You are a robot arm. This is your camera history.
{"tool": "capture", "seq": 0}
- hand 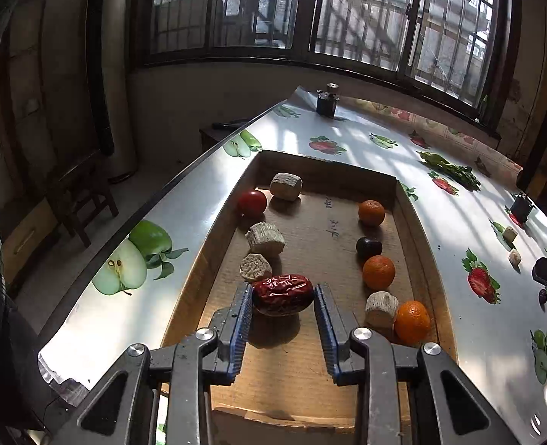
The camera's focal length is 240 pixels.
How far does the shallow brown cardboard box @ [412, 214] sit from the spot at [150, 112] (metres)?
approximately 1.88 m

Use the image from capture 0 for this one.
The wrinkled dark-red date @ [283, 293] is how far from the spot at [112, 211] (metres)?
approximately 1.55 m

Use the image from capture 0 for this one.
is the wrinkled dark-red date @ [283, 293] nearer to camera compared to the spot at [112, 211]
yes

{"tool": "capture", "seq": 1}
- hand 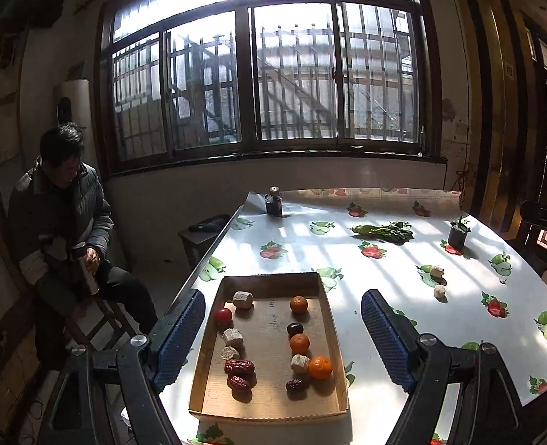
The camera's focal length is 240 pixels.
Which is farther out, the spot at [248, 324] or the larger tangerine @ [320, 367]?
the spot at [248, 324]

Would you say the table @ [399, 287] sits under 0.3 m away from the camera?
no

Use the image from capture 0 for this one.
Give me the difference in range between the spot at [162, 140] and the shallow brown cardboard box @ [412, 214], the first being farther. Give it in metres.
approximately 1.39 m

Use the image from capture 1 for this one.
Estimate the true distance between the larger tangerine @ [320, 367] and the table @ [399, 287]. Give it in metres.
approximately 0.27 m

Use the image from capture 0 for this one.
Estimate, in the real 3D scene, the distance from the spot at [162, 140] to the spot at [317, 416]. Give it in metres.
approximately 1.94 m

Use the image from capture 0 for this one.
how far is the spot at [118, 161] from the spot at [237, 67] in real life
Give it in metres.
approximately 1.11 m

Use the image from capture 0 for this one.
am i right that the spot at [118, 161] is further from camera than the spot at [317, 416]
yes

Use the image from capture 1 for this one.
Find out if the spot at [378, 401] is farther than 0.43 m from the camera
no

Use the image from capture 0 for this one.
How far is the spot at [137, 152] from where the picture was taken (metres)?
approximately 1.76 m

